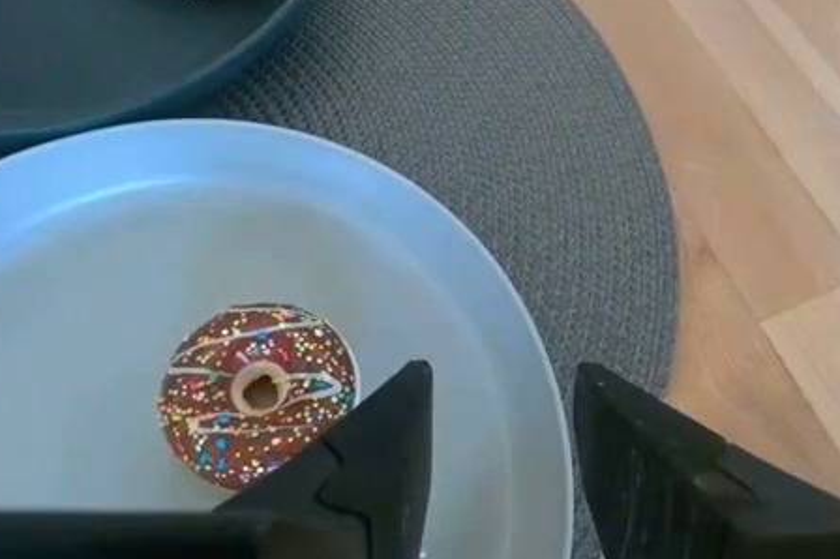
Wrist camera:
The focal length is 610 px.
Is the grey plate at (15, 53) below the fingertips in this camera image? no
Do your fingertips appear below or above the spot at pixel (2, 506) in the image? above
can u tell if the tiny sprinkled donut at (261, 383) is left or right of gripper left
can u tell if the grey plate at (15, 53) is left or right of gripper left
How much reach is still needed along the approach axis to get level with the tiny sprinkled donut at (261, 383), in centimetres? roughly 3.8 cm
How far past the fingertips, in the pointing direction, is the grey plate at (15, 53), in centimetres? roughly 12.9 cm
